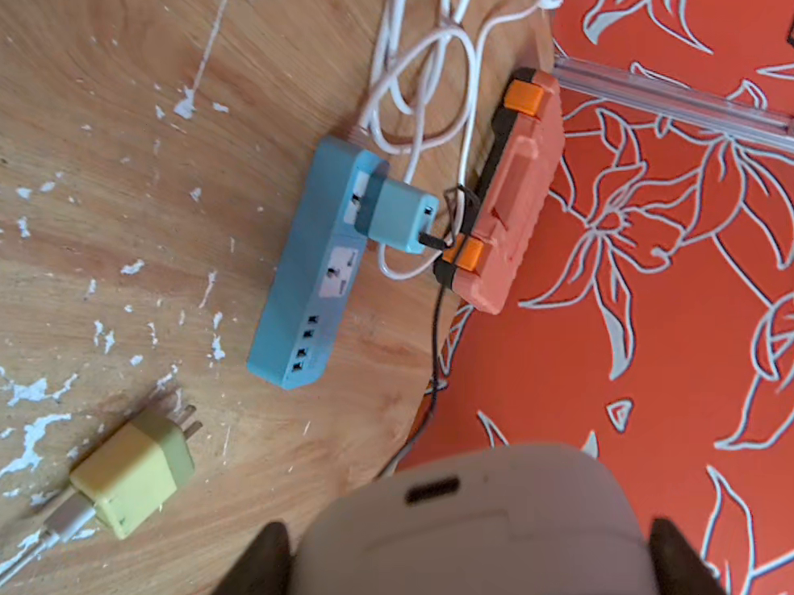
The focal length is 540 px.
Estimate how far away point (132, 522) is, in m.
0.274
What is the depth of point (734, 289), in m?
0.767
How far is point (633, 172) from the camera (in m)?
0.844
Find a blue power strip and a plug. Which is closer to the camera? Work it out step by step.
Blue power strip: pixel (324, 248), depth: about 35.2 cm
Plug: pixel (136, 470), depth: about 26.7 cm
Comparison: 26.7 < 35.2
Closer to the camera: plug
